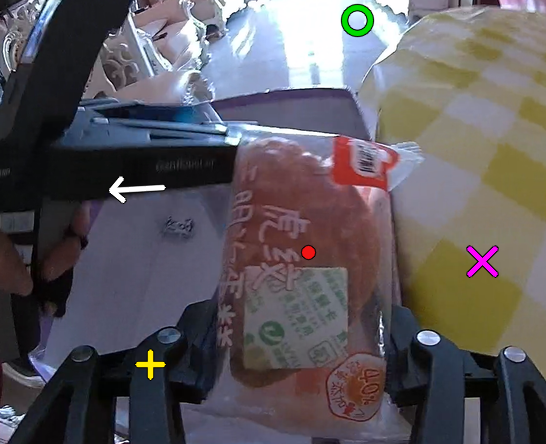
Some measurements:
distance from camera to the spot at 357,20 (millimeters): 2591
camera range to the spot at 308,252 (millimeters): 88
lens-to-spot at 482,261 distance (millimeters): 131
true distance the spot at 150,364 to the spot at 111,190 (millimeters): 63
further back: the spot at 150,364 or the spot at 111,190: spot at 111,190
